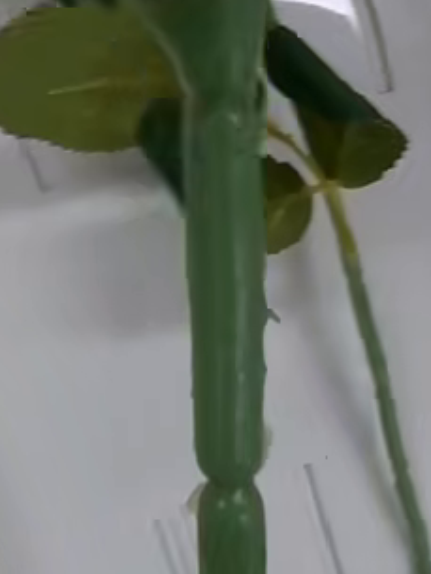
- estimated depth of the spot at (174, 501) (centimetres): 22
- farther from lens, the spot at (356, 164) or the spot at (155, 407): spot at (155, 407)
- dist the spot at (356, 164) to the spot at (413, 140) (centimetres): 6
